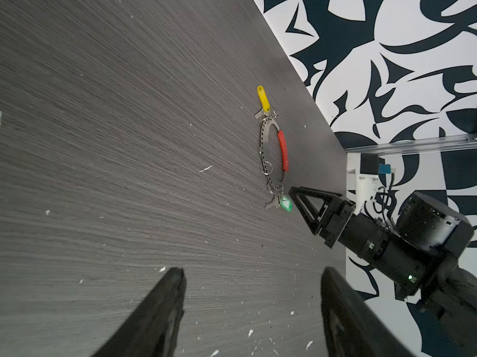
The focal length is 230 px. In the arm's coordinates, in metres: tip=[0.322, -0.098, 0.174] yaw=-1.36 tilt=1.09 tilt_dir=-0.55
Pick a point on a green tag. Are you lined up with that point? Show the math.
Green tag: pixel (285, 207)
Where the gripper would land if lowered vertically: (90, 247)
Gap right in the picture ≈ 0.338 m
Gap up in the picture ≈ 0.033 m
Picture right, in the arm's axes = (cos(yaw), sin(yaw)) = (cos(-1.36), sin(-1.36)) = (0.209, -0.978)
Picture up, in the arm's axes = (-sin(yaw), cos(yaw)) = (0.978, 0.209)
Move = gap right × picture right + gap up × picture up = 0.338 × (0.209, -0.978) + 0.033 × (0.978, 0.209) = (0.103, -0.324) m
New position = tip + move = (0.322, -0.098) + (0.103, -0.324) = (0.425, -0.422) m
Distance to move = √(0.103² + (-0.324)²) = 0.340 m
Lined up (within 0.02 m)? 0.340 ≥ 0.02, so no
